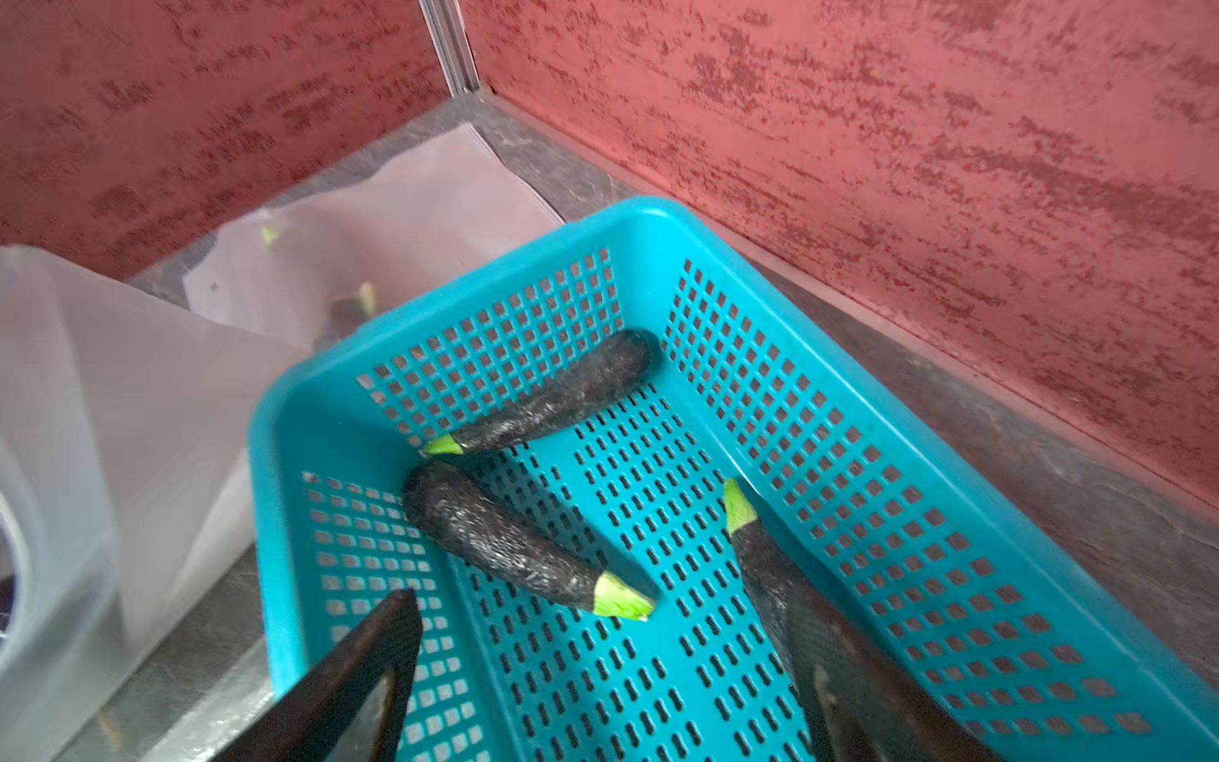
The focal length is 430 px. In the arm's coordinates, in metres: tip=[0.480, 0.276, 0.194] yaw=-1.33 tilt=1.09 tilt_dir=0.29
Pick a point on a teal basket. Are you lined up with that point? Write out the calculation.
Teal basket: pixel (923, 462)
Going straight down, the gripper lands at: (631, 668)
Gap right in the picture ≈ 0.124 m
Gap up in the picture ≈ 0.060 m
Picture right, in the arm's axes = (cos(yaw), sin(yaw)) = (cos(-1.33), sin(-1.33)) = (0.238, -0.971)
Picture up, in the arm's axes = (-sin(yaw), cos(yaw)) = (0.971, 0.238)
Move = gap right * picture right + gap up * picture up = 0.124 * (0.238, -0.971) + 0.060 * (0.971, 0.238) = (0.088, -0.106) m
New position = tip + move = (0.480, 0.276) + (0.088, -0.106) = (0.568, 0.170) m
Length of the move = sqrt(0.088^2 + (-0.106)^2) = 0.138 m
Lined up (within 0.02 m)? 0.138 >= 0.02, so no
